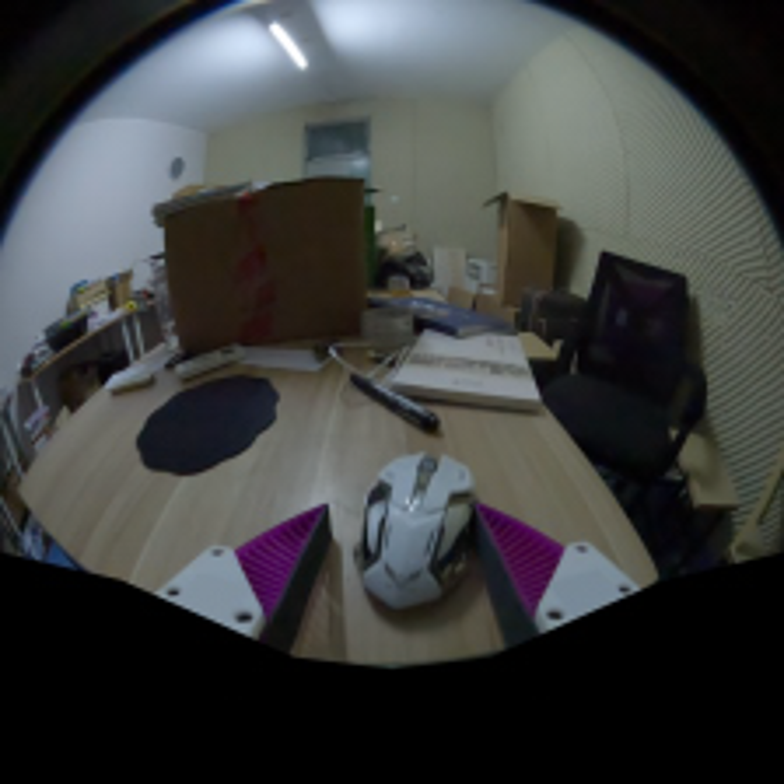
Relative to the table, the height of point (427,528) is four centimetres.
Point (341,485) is zero centimetres above the table.
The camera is seventeen centimetres above the table.
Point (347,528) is zero centimetres above the table.
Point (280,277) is thirteen centimetres above the table.
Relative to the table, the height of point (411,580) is three centimetres.
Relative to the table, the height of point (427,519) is four centimetres.
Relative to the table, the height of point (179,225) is twenty-eight centimetres.
